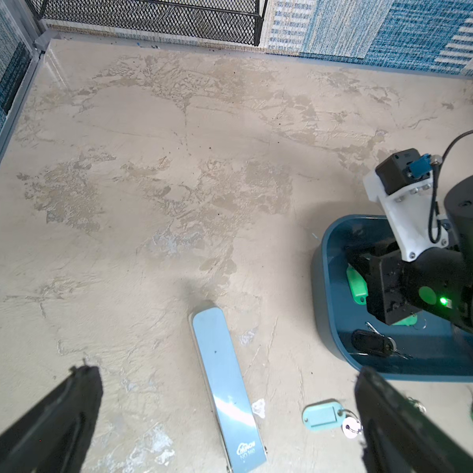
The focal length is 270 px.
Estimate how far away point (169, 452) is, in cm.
27.4
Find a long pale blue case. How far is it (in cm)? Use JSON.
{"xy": [226, 388], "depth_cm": 24.5}
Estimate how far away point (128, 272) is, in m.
0.336
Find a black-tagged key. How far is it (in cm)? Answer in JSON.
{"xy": [373, 342], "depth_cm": 32.3}
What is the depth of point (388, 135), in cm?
44.9
